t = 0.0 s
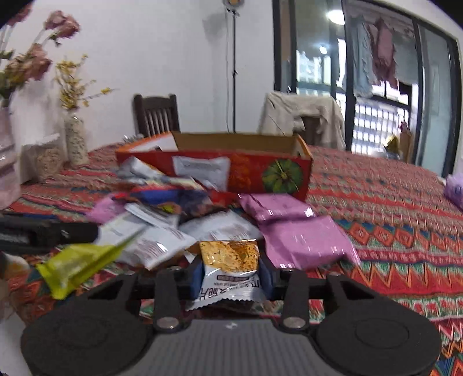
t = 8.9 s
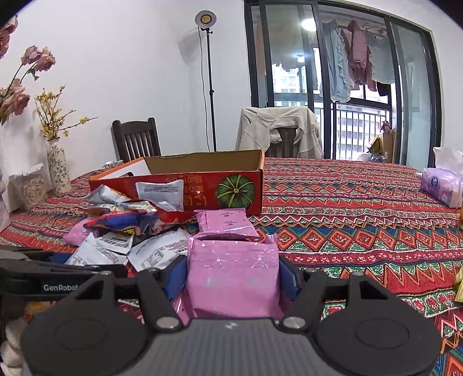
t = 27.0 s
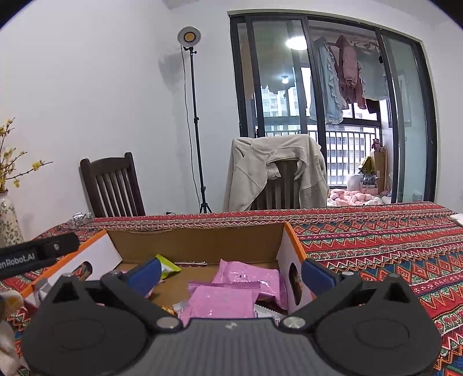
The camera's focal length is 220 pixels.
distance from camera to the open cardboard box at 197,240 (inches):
13.5
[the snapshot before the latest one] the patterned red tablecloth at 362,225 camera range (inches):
10.6
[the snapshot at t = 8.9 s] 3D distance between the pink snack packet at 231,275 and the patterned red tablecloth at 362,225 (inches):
9.4
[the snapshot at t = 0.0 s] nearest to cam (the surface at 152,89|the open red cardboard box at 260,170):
open red cardboard box at 260,170
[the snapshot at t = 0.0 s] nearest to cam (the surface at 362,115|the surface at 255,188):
surface at 255,188
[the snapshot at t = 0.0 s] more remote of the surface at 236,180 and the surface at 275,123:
surface at 275,123
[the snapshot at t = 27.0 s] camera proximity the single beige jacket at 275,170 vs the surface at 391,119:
single beige jacket at 275,170
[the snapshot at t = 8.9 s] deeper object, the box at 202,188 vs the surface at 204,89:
surface at 204,89
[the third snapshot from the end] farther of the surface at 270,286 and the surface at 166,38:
surface at 166,38
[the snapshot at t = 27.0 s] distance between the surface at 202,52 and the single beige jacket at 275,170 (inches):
52.6
